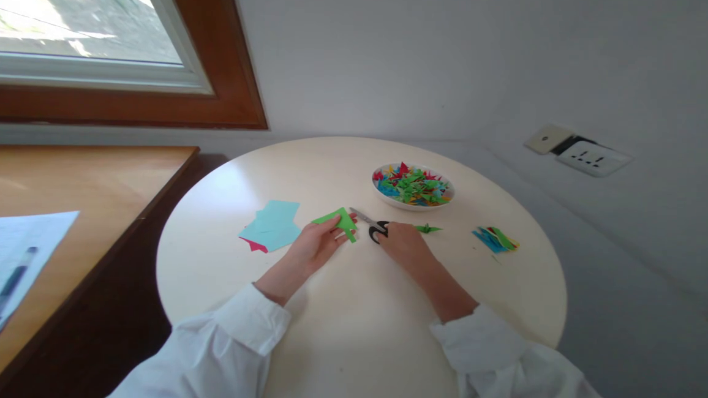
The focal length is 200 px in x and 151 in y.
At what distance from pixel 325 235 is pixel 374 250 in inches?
4.11

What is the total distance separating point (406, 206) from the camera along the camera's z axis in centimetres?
44.3

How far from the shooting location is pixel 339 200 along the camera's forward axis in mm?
450

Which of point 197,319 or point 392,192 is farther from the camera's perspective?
point 392,192

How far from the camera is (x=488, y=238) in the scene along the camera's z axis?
1.376 ft

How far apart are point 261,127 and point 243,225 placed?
479 millimetres

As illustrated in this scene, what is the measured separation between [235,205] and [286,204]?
106 millimetres

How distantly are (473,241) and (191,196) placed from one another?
60.5cm

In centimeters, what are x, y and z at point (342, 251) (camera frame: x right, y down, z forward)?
(-2.1, 12.3, 34.8)

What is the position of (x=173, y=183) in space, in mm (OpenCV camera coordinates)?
(-477, -55, 483)

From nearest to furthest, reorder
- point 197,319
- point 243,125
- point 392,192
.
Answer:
1. point 197,319
2. point 392,192
3. point 243,125

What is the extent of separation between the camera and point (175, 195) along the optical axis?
508mm

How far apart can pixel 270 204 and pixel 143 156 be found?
473 mm

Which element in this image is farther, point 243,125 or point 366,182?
point 243,125

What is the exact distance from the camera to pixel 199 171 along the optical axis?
65.6cm

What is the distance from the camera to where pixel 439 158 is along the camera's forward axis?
647 millimetres

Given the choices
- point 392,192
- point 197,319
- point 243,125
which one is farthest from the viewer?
point 243,125

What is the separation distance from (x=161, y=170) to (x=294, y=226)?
0.45m

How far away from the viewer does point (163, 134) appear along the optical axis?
61.9 cm

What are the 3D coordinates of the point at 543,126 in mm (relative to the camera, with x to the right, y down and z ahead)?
(583, -298, 642)

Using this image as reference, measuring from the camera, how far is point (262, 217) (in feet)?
1.28

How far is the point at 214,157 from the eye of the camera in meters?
0.68
